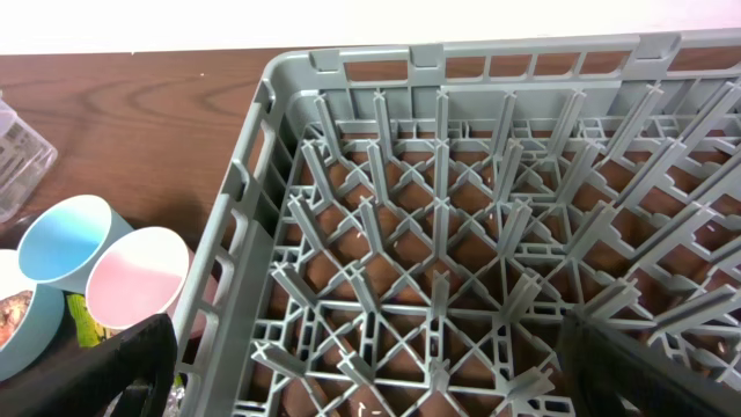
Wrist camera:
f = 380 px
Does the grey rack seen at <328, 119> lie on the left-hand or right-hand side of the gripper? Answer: left
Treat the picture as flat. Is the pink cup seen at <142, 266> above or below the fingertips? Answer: above
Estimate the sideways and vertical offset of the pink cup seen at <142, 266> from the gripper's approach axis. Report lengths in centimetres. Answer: 16.4 centimetres to the left and 8.2 centimetres down
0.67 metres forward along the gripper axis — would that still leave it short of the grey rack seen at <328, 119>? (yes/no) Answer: no
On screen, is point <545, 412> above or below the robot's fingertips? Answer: below
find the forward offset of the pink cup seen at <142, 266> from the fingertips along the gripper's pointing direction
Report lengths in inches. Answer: 6.2 inches
